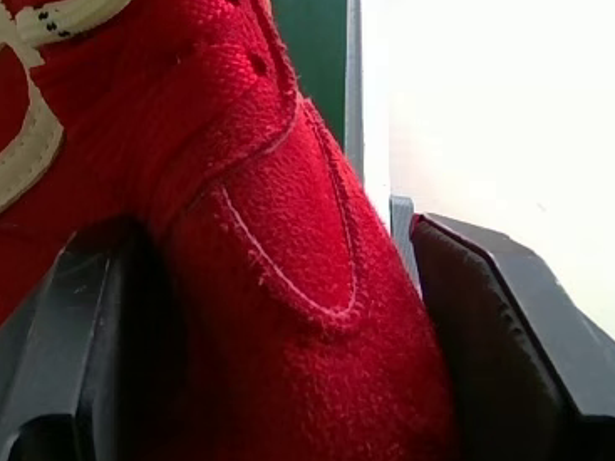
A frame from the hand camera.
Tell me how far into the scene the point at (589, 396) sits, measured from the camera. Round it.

Roughly 7 cm

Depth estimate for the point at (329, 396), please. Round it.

Roughly 7 cm

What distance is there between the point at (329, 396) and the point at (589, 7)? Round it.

Roughly 30 cm

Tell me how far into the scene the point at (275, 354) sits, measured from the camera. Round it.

Roughly 8 cm

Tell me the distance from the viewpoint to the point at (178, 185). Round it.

Roughly 8 cm

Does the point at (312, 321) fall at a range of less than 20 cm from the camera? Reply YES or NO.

YES

